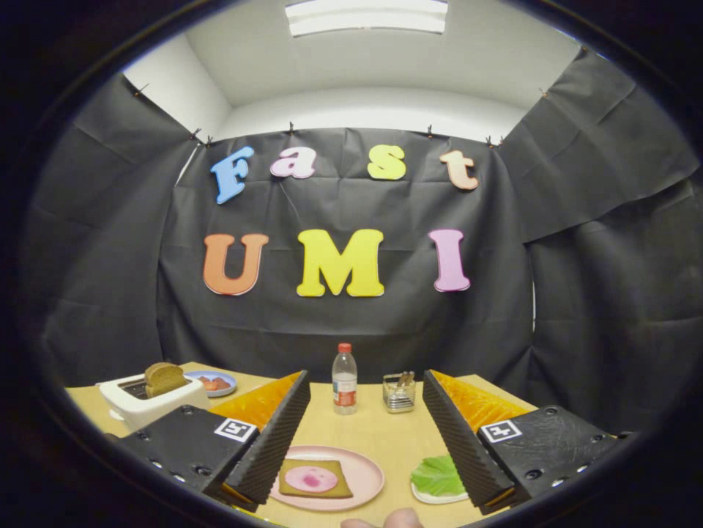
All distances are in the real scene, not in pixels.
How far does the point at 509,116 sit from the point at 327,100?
1481mm

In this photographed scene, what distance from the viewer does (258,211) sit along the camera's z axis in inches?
40.02

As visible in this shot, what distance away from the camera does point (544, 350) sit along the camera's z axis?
704mm

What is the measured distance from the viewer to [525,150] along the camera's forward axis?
814 millimetres

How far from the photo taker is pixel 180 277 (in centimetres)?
86.9

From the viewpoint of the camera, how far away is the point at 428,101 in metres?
1.284

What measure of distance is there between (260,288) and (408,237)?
684 mm

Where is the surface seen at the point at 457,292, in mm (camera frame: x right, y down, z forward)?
(451, 143, 935)

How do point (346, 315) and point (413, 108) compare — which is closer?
point (346, 315)

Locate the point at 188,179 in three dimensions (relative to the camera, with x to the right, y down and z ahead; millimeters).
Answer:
(-915, -529, 975)

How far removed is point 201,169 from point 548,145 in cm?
178.6

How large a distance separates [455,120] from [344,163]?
93.6cm

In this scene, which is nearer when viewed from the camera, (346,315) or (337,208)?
(346,315)

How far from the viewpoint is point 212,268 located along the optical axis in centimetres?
92.8

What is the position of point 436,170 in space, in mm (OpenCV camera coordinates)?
(419, -552, 1061)

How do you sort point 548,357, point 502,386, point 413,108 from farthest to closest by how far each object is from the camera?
point 413,108
point 502,386
point 548,357

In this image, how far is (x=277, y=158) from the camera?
3.534ft

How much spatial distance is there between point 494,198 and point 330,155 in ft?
2.864

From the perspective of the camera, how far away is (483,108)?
49.28 inches

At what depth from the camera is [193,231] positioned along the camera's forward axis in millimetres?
944

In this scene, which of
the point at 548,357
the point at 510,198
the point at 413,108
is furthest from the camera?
the point at 413,108

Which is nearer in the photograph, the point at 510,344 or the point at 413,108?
the point at 510,344

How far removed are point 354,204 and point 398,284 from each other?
449 millimetres
